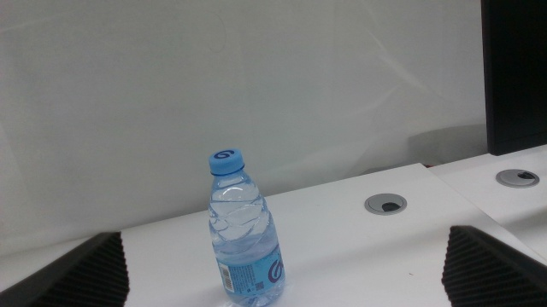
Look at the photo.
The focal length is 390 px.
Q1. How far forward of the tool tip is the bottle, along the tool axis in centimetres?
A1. 22.4

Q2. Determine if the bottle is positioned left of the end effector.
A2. yes

